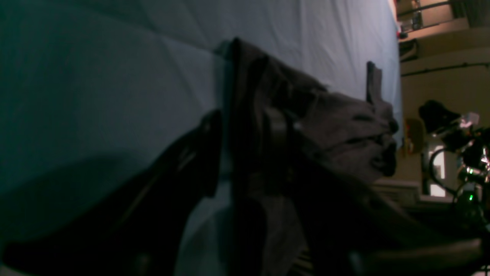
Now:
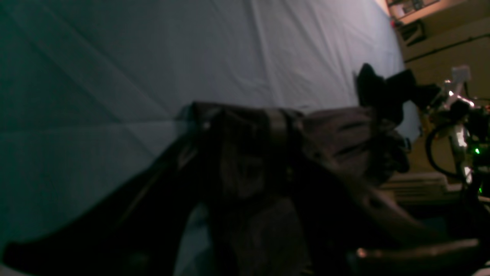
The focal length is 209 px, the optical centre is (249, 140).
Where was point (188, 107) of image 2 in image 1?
[228, 43]
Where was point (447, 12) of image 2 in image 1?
[443, 37]
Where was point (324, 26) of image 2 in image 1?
[350, 11]
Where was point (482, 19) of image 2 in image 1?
[475, 49]
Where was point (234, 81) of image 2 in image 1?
[273, 33]
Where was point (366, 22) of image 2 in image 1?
[381, 23]
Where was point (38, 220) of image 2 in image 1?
[45, 123]
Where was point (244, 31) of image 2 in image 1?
out of view
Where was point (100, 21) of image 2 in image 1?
out of view
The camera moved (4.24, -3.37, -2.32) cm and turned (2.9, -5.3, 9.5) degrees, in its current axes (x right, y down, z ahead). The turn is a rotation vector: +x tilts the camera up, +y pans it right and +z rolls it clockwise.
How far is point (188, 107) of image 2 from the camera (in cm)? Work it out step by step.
In image 1: (228, 43)
Lens distortion: small
Without the rotation = (228, 43) rotated by (-2.9, 5.3, -9.5) degrees = (233, 59)
Disparity in y = 59 - 107 = -48 px
Pixels from centre = 59 - 140 = -81 px
Depth = (focal length × move down - pixels from centre × move ahead) / disparity = (209 × (-3.37) - (-81) × (-2.32)) / (-48) = (-704.33 - 187.92) / (-48) = -892.25 / (-48) = 18.6 cm
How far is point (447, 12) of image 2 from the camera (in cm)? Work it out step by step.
In image 1: (443, 37)
Lens distortion: too large to triangulate
Depth ≈ 231.4 cm
